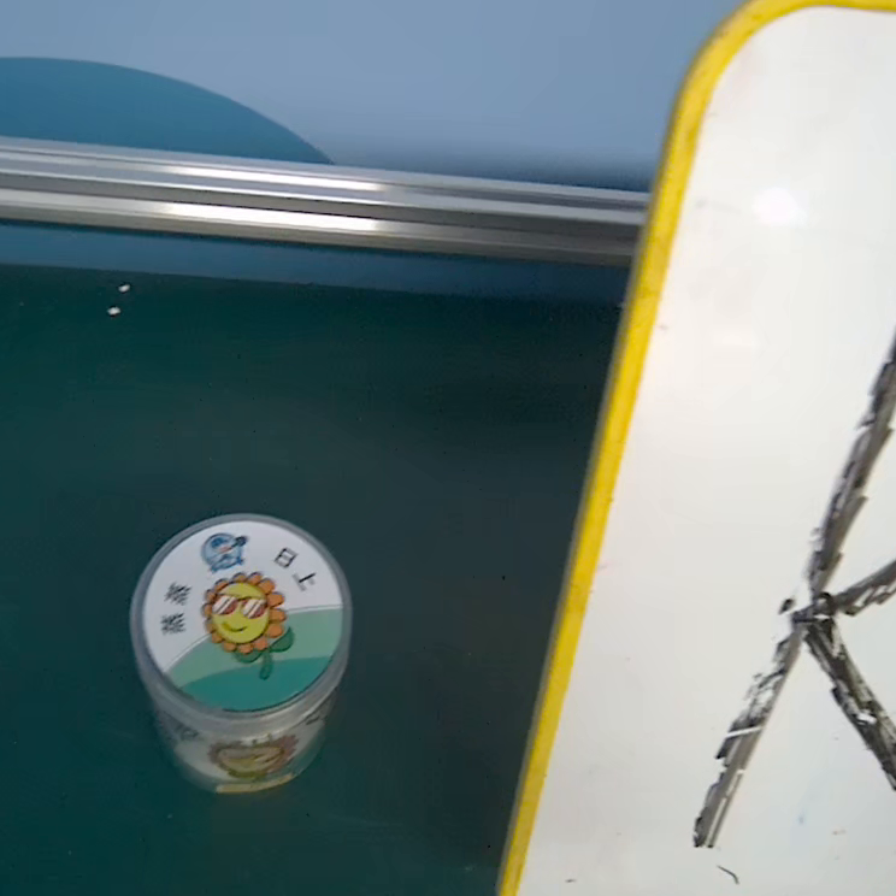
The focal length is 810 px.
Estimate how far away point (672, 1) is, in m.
0.422
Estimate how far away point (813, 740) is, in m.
0.250
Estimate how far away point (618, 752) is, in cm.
24.5
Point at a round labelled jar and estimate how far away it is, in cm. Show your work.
Location: (241, 600)
Edges: (135, 653), (347, 653)
Span in pixels = 347 - 135 = 212 px
Physical span ≈ 7.6 cm
Depth = focal length * physical span / span in pixels = 810 * 7.6 / 212 = 29.0 cm
